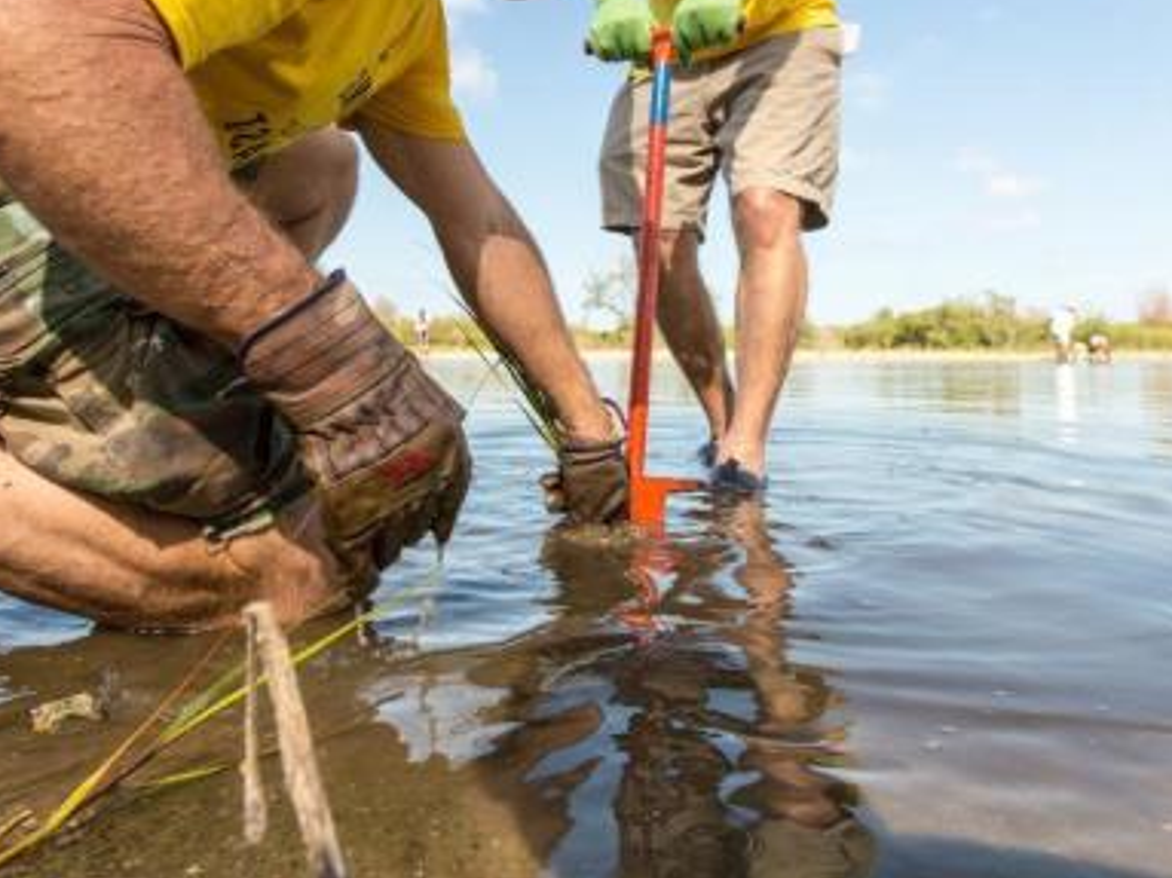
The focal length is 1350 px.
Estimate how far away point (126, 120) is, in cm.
99.2
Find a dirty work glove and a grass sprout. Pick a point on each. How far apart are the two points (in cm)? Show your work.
Dirty work glove: at (362, 426), depth ≈ 109.6 cm
Grass sprout: at (139, 754), depth ≈ 94.4 cm
Gap in the image plane ≈ 25.0 cm
Depth gap = 109.6 − 94.4 = 15.2 cm
Total distance = √(gap in the image plane² + depth gap²) = √(25.0² + 15.2²) = 29.3 cm
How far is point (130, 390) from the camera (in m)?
1.28
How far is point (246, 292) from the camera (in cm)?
105.3
